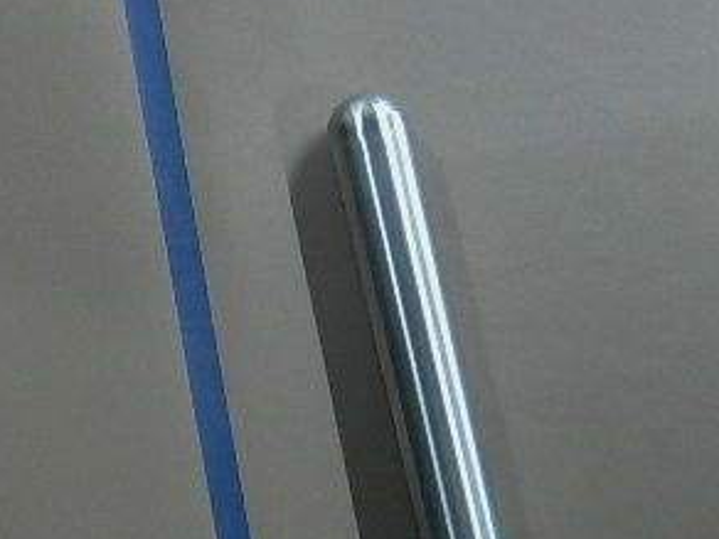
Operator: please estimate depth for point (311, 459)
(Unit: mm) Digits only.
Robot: 338
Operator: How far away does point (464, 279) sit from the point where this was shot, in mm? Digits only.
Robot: 349
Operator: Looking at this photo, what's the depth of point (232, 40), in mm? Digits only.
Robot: 340
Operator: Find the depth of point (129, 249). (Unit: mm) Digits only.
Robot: 332
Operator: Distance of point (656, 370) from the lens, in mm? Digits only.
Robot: 358
